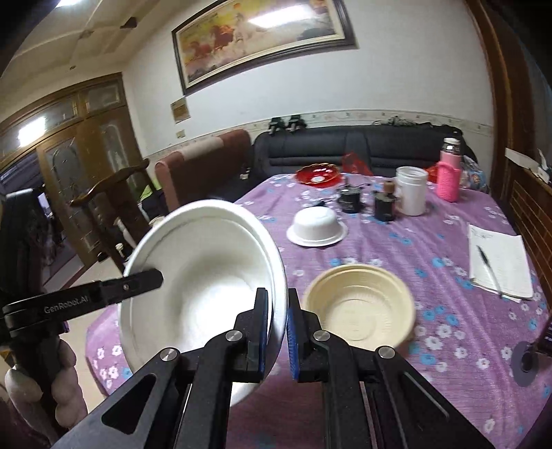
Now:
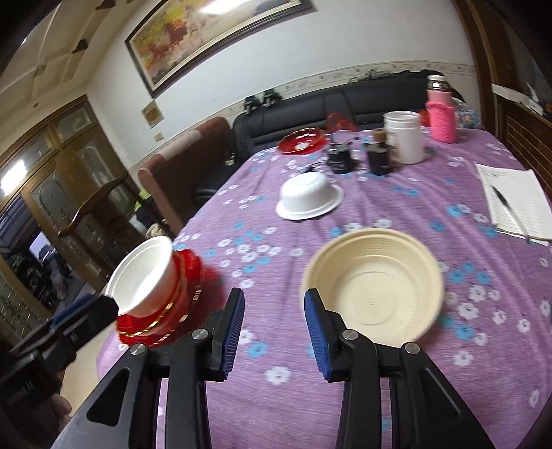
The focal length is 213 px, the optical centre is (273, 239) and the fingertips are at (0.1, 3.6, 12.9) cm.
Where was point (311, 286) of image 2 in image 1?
[309, 300]
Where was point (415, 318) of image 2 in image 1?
[387, 340]
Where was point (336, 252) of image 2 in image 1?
[332, 279]
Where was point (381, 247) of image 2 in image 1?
[370, 281]
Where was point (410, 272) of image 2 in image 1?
[390, 305]
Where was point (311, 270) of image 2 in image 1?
[310, 290]
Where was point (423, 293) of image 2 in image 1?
[397, 323]
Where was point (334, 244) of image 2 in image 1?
[332, 272]
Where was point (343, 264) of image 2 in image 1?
[337, 289]
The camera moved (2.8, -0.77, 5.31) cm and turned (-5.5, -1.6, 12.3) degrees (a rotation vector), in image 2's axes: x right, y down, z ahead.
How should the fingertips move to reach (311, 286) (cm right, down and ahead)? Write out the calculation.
Match in image 1: (309, 300)
Lens distortion: too large to triangulate
Depth ≈ 21.4 cm
Right of the camera ≈ 3.9 cm
Down from the camera ≈ 4.9 cm
Offset = (right, down, depth) − fingertips = (3.9, 4.9, 21.4) − (0.1, 3.6, 12.9) = (3.8, 1.3, 8.5) cm
Is that point where the fingertips would close? no
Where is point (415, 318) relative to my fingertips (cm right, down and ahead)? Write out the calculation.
Match in image 1: (387, 340)
Lens distortion: significant, but it mostly cancels in the depth
With the camera's turn undone = (387, 340) rotated by (5.5, 1.6, -12.3) degrees = (407, 291)
Parallax in y = 291 − 318 = -27 px
Pixels from centre = 291 − 239 = 52 px
Depth = (focal length × move down − pixels from centre × move ahead) / parallax = (213 × (-0.77) − 52 × 5.31) / (-27) = (-164.01 − 276.12) / (-27) = -440.13 / (-27) = 16.3 cm
Right of the camera ≈ 14.0 cm
Down from the camera ≈ 7.7 cm
Offset = (right, down, depth) − fingertips = (14.0, 7.7, 16.3) − (0.1, 3.6, 12.9) = (13.9, 4.1, 3.4) cm
Is that point where the fingertips would close? no
